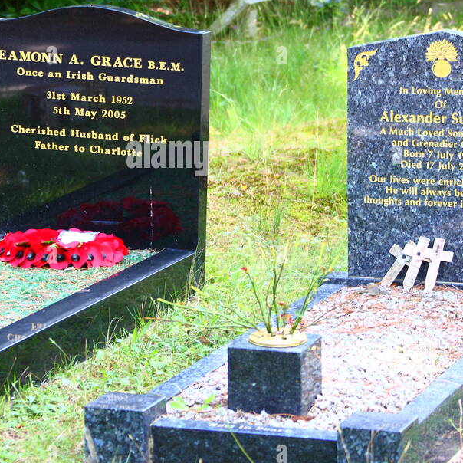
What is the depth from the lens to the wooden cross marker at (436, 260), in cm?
595.3
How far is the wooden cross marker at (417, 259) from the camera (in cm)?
597.3
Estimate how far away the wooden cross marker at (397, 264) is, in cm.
602.3
